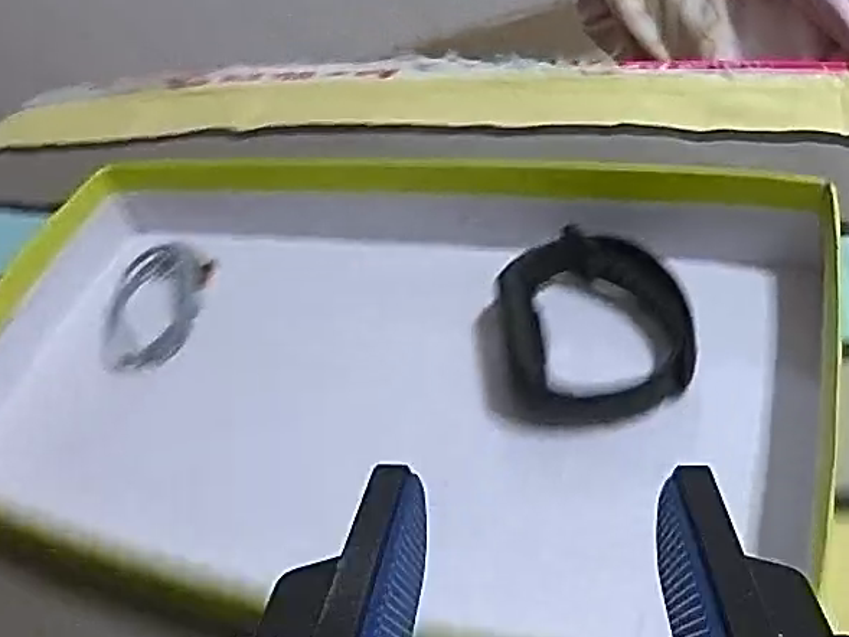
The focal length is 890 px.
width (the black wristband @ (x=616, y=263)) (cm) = 5.3
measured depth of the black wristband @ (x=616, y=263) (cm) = 26.5
